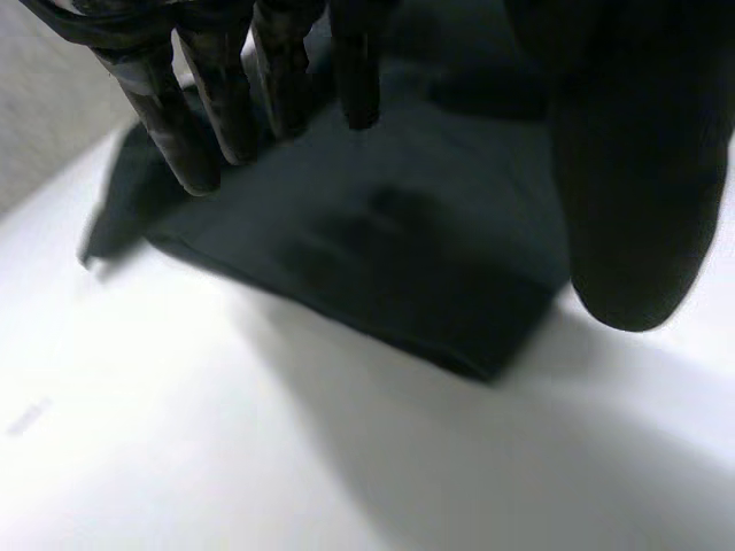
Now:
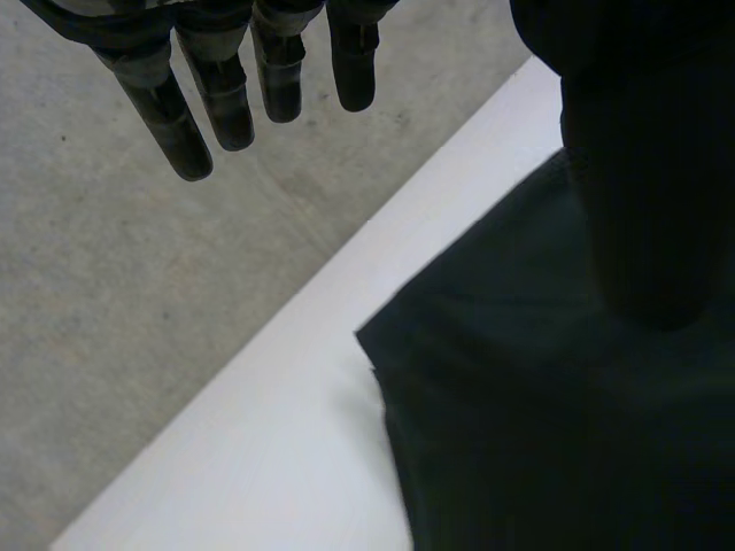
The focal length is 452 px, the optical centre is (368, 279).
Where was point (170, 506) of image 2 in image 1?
[18, 238]
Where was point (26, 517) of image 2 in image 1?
out of view
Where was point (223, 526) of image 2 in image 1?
[59, 229]
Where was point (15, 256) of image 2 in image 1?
out of view
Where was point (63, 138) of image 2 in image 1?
out of view
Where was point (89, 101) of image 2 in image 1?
out of view
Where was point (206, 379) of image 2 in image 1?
[53, 172]
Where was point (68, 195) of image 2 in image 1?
out of view
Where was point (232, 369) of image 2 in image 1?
[78, 163]
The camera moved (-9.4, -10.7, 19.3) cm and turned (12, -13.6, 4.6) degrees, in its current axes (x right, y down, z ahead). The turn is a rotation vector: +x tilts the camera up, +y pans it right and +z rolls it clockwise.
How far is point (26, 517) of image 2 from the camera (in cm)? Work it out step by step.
Match in image 1: out of view, so can't triangulate
Depth by eye ~ 51.9 cm
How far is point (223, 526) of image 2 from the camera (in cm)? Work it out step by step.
Match in image 1: (59, 229)
Lens distortion: small
Without the rotation = (59, 229) rotated by (-12, 13.6, -4.6) degrees = (197, 343)
Disparity in y = 343 - 526 = -183 px
Pixels from centre = 343 - 279 = 64 px
Depth = (focal length * move down - pixels from centre * move ahead) / disparity = (452 * (-10.7) - 64 * 19.3) / (-183) = (-4836.4 - 1235.2) / (-183) = -6071.6 / (-183) = 33.2 cm
